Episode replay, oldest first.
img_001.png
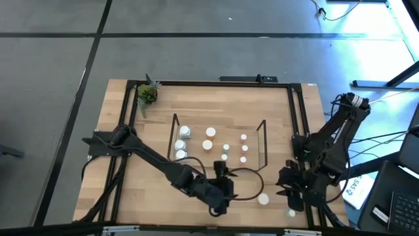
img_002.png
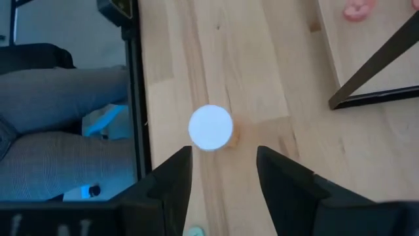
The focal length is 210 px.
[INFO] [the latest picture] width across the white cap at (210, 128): 4.7cm.
